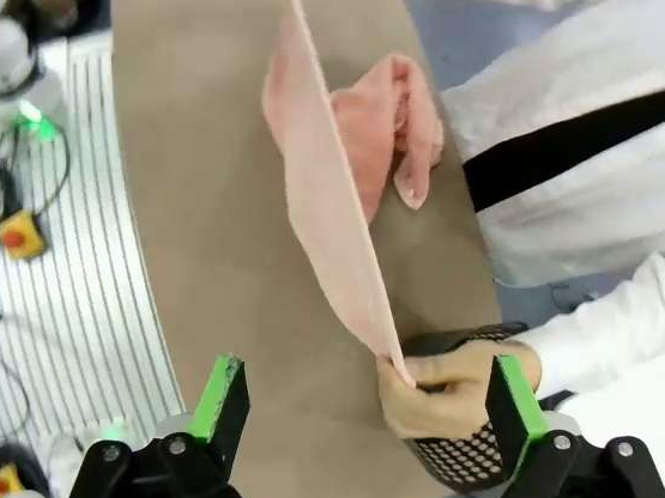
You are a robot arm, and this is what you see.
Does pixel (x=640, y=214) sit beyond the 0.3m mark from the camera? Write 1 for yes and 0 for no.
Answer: 1
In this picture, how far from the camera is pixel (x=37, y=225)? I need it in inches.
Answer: Pixel (x=37, y=225) is at a depth of 28.6in.
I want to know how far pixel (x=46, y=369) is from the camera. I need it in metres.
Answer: Pixel (x=46, y=369) appears at a camera distance of 0.702m.
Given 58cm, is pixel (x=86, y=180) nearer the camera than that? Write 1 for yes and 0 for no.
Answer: 0
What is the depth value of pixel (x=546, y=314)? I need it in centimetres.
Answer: Looking through the camera, pixel (x=546, y=314) is about 185.4cm away.
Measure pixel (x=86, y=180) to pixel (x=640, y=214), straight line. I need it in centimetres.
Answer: Between pixel (x=86, y=180) and pixel (x=640, y=214), the distance is 95.1cm.
